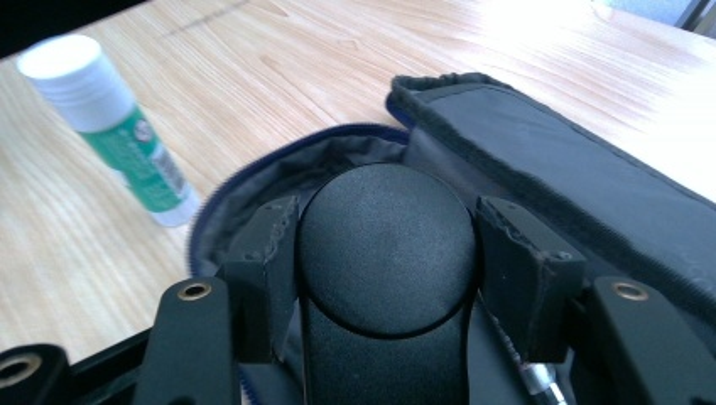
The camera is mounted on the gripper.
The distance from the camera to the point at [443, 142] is 17.2 centimeters.
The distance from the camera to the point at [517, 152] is 16.7 centimeters.
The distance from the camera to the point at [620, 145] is 22.2 centimeters.
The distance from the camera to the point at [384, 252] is 8.7 centimeters.
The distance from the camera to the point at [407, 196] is 9.5 centimeters.
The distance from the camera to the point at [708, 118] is 23.2 centimeters.
